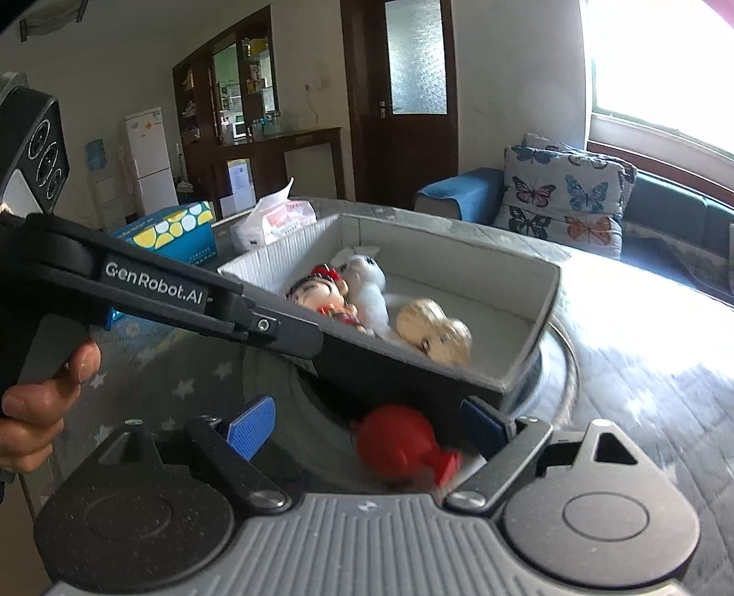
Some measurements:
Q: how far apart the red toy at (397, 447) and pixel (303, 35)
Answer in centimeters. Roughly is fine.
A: 303 centimeters
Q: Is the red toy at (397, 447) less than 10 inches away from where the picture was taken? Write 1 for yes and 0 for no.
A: 1
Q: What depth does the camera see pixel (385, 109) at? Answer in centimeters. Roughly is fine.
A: 229 centimeters
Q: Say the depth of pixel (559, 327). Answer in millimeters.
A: 321 millimeters
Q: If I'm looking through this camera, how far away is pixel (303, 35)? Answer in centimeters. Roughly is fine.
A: 202 centimeters
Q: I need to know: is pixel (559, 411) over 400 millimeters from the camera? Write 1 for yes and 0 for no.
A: 0
